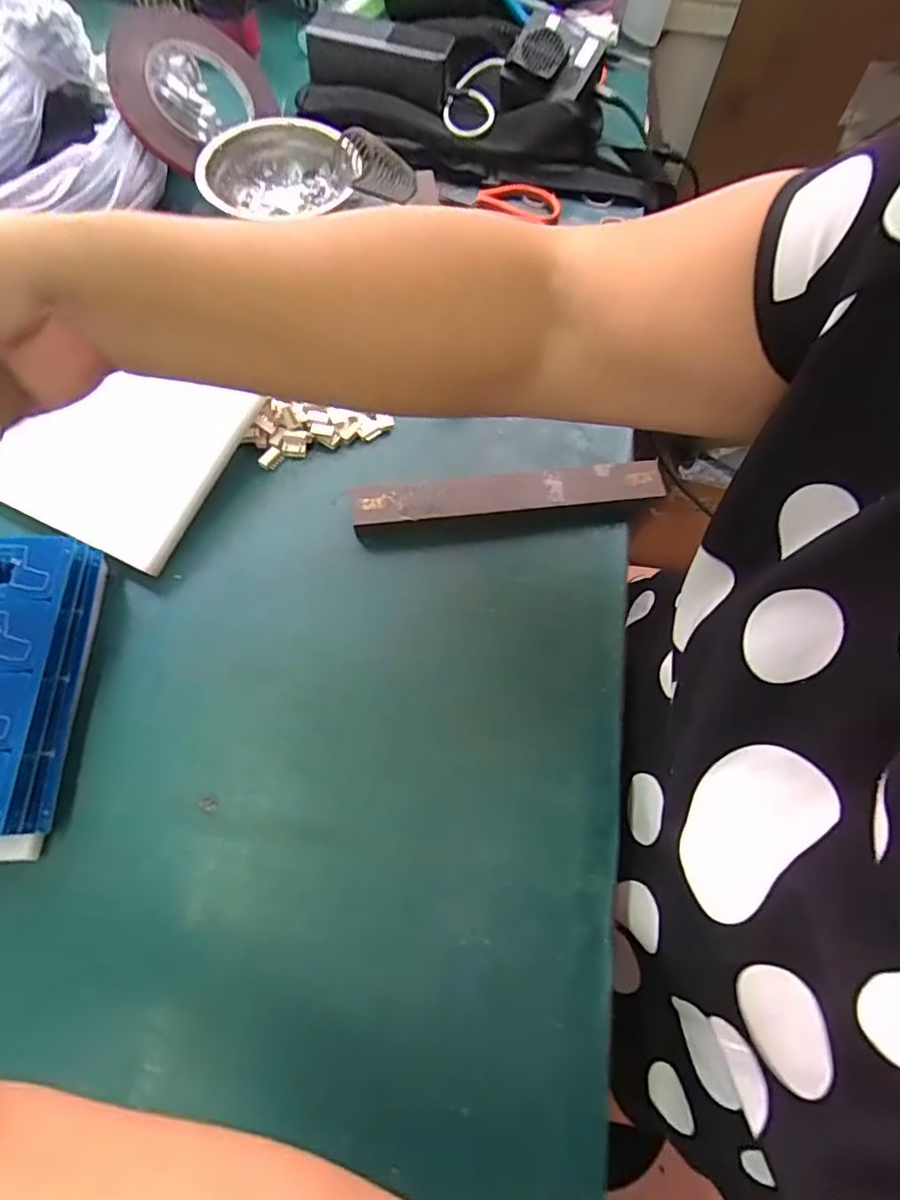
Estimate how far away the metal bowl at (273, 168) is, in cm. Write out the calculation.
Endpoints: (193, 176), (345, 163)
Physical span: about 12.8 cm
Apparent span = sqrt((345 - 193)^2 + (176 - 163)^2) = 153 px
Focal length: about 570 px
Depth = focal length * physical span / apparent span = 570 * 12.8 / 153 = 47.7 cm
